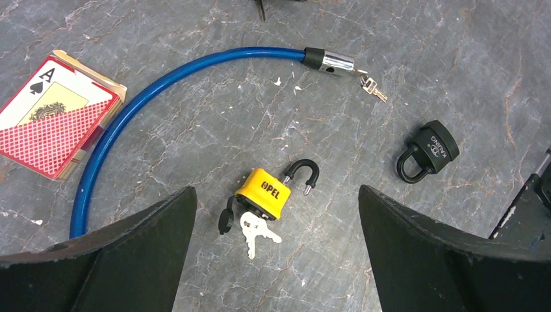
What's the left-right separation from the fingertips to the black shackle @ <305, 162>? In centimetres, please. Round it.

3 cm to the right

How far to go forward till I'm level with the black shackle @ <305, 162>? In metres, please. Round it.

~0.11 m

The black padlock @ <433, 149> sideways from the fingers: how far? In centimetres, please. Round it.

20 cm to the right

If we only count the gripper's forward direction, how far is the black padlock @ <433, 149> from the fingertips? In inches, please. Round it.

~6 in

